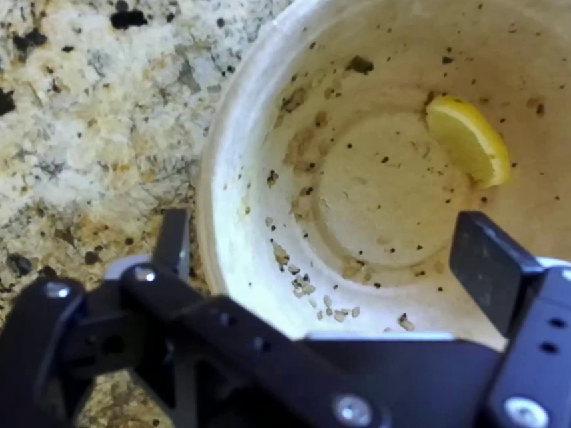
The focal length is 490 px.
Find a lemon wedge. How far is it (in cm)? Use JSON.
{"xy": [469, 141], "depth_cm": 24.2}
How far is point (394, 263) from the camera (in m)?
0.266
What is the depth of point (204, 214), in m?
0.187
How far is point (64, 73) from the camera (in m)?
0.243
